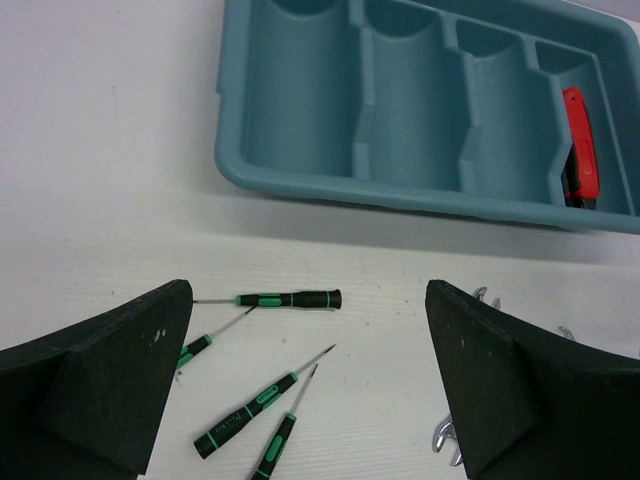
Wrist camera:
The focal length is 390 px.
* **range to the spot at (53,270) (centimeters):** 32.3
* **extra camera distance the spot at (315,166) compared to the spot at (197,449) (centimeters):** 10.1
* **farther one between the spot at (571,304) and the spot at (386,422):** spot at (571,304)
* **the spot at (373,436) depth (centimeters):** 36.1
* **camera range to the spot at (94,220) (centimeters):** 34.2
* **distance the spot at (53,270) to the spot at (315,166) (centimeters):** 25.6
